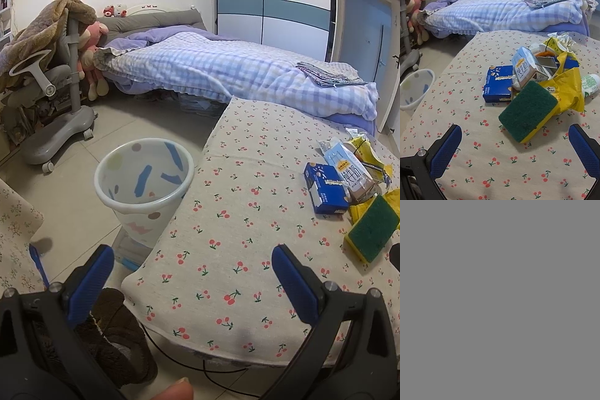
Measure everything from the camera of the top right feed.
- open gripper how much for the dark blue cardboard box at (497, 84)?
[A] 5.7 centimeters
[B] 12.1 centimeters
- A
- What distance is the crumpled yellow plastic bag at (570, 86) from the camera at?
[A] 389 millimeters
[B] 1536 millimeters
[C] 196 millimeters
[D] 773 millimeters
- C
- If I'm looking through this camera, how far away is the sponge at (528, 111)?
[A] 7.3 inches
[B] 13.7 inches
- A
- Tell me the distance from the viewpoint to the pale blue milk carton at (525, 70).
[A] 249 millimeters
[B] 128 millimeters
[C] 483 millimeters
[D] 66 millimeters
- A
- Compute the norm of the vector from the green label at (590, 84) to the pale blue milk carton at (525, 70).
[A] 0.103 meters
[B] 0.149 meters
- B
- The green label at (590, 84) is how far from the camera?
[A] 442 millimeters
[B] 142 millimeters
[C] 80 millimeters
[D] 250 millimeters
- D
